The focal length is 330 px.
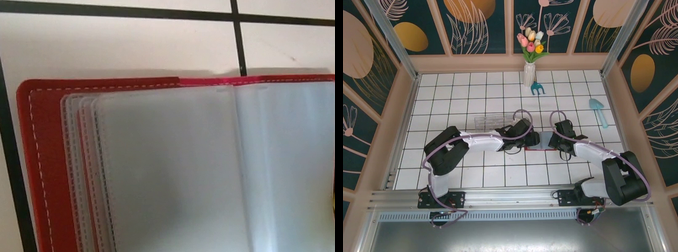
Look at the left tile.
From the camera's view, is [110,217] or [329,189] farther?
[329,189]

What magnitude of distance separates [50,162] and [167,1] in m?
0.078

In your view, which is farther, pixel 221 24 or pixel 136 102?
pixel 221 24

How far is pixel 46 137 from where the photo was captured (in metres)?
0.111

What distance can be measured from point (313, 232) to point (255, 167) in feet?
0.169

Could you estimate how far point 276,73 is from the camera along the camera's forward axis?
0.164m

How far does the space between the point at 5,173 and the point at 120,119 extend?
1.56 inches

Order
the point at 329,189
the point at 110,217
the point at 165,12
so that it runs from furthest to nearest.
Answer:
the point at 329,189, the point at 165,12, the point at 110,217

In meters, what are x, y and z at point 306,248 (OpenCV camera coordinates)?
(0.068, 0.060, 0.154)

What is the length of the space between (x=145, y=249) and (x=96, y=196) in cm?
2.5

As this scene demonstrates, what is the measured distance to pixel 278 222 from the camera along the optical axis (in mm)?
145

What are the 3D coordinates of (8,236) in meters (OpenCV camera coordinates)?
(-0.050, 0.035, 0.106)

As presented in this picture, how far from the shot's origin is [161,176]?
118 millimetres

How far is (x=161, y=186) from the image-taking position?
0.117m

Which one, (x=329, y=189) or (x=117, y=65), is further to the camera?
(x=329, y=189)

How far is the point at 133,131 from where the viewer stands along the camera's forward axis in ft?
0.374

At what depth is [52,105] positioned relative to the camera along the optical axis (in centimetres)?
11.3

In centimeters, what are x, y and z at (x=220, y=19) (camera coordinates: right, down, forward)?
(2.4, -4.7, 15.1)

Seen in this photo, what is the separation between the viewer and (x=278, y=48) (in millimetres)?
166

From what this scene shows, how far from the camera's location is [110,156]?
110 millimetres

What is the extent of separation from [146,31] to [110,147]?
5.0 centimetres

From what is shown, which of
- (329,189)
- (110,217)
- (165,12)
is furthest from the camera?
(329,189)
